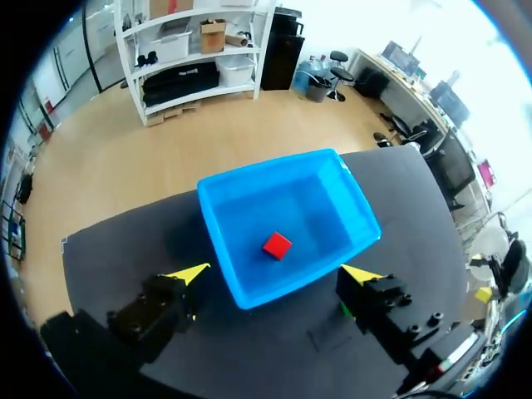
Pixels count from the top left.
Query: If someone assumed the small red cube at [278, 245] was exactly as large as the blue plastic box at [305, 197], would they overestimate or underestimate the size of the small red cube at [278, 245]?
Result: Overestimate.
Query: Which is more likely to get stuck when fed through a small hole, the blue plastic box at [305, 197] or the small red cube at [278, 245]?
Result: The blue plastic box.
